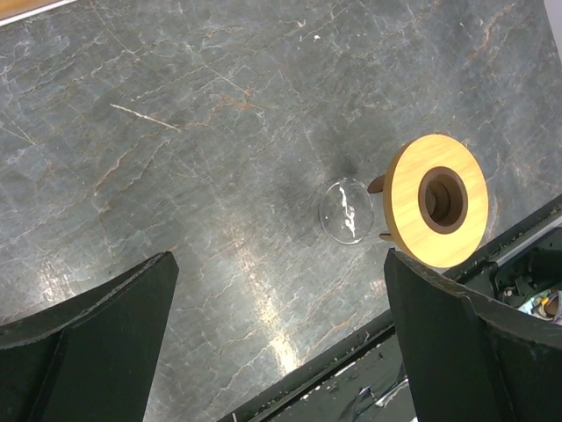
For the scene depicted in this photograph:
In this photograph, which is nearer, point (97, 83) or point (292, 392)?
point (97, 83)

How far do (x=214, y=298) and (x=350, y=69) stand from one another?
1.070 ft

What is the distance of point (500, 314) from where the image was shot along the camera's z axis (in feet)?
0.280

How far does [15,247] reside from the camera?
32.5 cm

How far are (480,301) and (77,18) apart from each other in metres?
0.410

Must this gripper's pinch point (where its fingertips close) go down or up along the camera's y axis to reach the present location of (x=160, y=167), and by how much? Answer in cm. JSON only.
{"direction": "up", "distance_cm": 6.2}

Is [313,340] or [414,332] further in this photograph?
[313,340]

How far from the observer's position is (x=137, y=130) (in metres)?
0.372

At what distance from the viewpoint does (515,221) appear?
1.984ft

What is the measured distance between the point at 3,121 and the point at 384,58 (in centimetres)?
43.9

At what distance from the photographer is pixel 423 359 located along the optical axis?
4.33 inches

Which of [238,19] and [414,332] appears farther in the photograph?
[238,19]

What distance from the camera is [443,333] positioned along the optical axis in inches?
3.79

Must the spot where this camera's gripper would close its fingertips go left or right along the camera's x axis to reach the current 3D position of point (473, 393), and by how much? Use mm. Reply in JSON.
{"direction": "right", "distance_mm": 42}

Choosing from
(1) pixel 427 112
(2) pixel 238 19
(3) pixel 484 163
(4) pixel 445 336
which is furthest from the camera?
(3) pixel 484 163

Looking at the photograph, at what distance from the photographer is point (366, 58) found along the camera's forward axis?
0.496 meters

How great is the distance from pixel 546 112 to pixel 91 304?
0.786m

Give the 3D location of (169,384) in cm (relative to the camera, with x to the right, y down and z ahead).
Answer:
(-11.0, 17.0, 37.1)

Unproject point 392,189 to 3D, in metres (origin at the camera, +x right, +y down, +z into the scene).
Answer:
(0.093, -0.018, 0.315)

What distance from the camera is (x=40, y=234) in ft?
1.095

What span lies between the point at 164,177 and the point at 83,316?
31.2 cm

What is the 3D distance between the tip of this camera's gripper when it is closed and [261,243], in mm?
272

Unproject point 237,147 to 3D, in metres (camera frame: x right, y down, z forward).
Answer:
(-0.047, -0.069, 0.414)

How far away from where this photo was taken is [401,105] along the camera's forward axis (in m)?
0.516

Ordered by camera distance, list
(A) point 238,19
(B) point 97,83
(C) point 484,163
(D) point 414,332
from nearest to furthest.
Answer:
1. (D) point 414,332
2. (B) point 97,83
3. (A) point 238,19
4. (C) point 484,163

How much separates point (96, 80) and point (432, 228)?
339 millimetres

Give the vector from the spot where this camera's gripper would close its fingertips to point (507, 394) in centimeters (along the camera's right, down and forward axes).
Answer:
(4.2, 1.5, -8.0)
